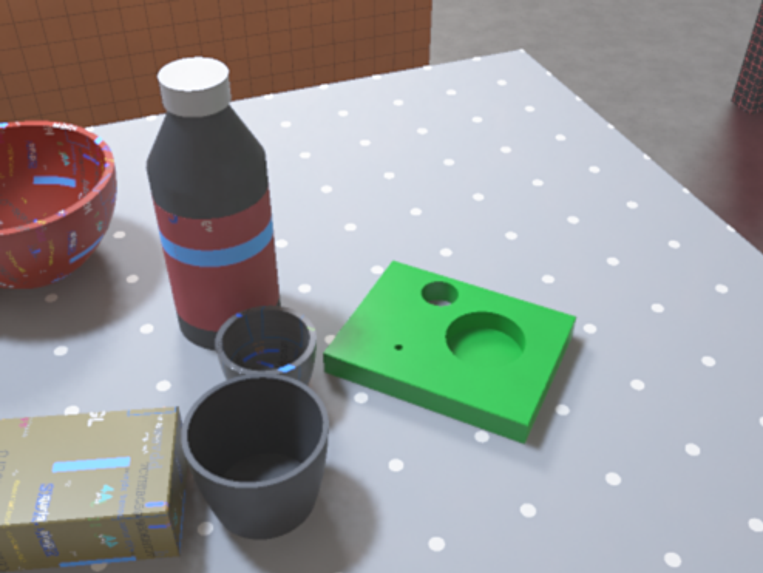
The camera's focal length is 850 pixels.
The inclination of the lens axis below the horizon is 41 deg.
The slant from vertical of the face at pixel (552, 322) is 90 deg.
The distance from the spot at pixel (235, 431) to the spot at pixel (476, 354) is 5.3in.
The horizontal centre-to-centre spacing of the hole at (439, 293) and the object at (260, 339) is 4.1in.
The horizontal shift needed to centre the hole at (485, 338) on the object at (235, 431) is 5.4in.
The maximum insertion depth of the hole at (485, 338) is 0.5in.
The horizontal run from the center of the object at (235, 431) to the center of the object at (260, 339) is 2.5in.
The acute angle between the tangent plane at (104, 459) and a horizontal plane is 0 deg.
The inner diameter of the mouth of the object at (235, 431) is 2.2in.
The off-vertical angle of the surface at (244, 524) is 11 deg.
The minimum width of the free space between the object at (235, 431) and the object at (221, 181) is 2.5in.
